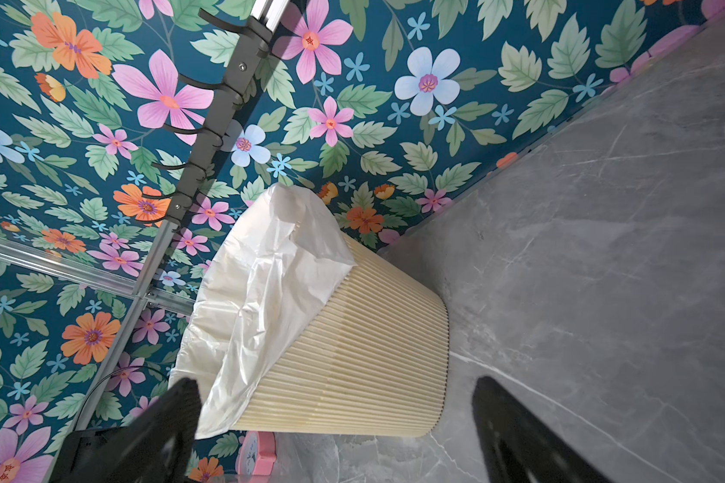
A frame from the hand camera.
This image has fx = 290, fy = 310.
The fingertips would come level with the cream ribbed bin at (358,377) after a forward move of 14.7 centimetres.
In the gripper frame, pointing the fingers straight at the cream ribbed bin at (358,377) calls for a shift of 3.1 centimetres right and 18.2 centimetres down.
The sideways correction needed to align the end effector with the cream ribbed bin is 3.1 centimetres right.
